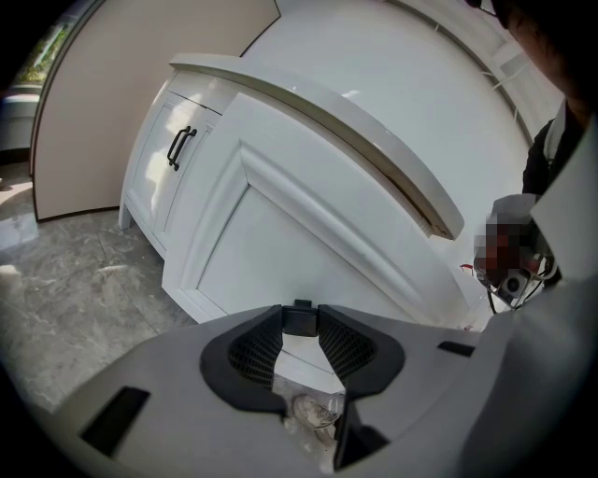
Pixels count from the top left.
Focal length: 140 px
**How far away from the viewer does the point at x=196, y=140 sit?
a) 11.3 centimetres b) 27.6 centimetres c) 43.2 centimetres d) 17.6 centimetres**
b

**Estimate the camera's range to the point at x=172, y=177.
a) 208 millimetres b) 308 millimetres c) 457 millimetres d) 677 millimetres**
b

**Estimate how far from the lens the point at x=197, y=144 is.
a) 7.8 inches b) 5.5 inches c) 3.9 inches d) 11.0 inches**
d

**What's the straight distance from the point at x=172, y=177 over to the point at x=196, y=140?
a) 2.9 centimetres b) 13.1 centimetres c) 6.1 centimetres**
b

